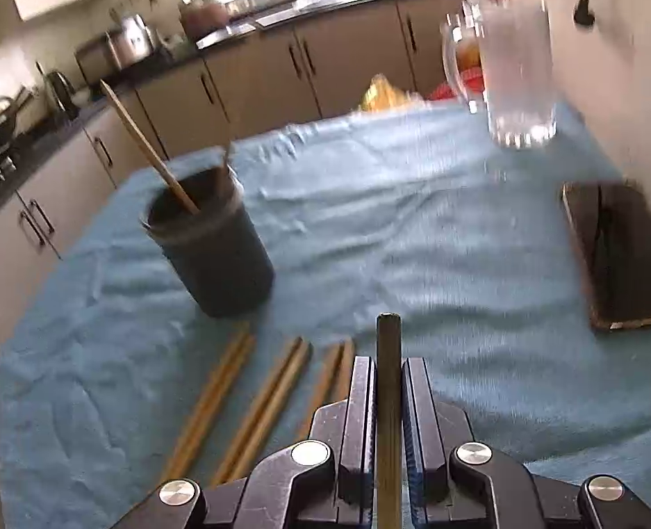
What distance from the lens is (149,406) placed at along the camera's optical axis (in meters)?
0.304

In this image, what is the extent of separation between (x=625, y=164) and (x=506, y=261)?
0.414 meters

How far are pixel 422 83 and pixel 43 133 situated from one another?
1.532 m

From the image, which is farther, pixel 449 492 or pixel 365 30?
pixel 365 30

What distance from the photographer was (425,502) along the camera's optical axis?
0.230 ft

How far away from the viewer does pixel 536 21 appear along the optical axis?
0.336 metres

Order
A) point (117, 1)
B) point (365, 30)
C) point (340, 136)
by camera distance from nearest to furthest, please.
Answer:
1. point (340, 136)
2. point (365, 30)
3. point (117, 1)

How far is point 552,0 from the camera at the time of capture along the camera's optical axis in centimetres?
64.3

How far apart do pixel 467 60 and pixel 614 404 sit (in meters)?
1.162

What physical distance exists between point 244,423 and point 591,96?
73.0 cm

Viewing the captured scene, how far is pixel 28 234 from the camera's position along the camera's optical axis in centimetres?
105.5

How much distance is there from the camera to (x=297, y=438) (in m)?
0.250

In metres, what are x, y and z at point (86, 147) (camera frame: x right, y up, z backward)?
(-0.863, 0.403, -1.309)

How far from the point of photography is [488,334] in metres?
0.263

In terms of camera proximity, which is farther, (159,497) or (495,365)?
(495,365)

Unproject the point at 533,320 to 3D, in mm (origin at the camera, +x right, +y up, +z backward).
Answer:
(138, -38, -258)

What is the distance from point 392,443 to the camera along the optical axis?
11.3cm
